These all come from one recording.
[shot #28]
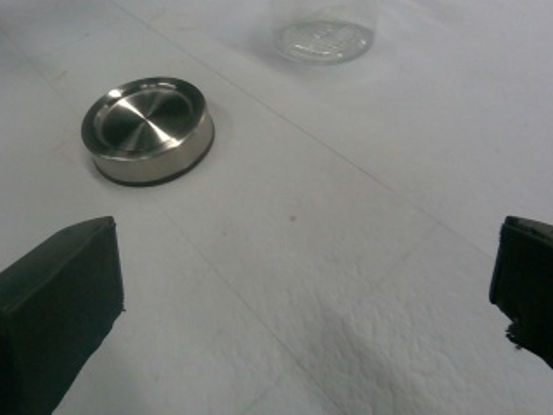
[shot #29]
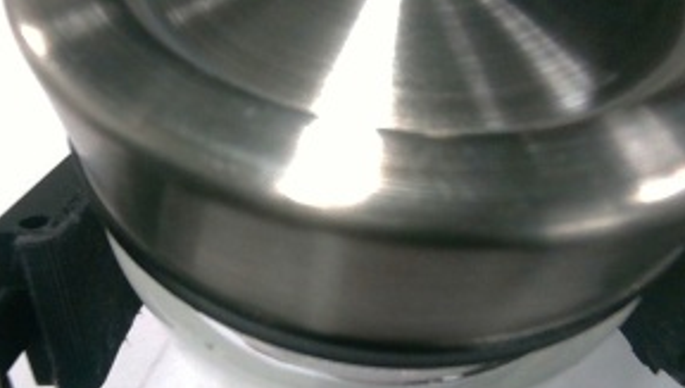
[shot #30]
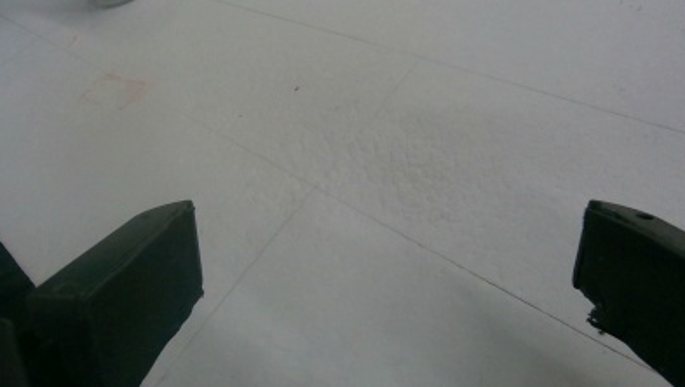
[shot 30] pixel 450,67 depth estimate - 7.6 inches
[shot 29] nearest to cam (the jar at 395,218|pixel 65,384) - the jar at 395,218
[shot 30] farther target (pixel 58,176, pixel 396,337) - pixel 58,176
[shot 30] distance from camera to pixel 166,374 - 5.7 inches
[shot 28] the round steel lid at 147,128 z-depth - 8.1 inches
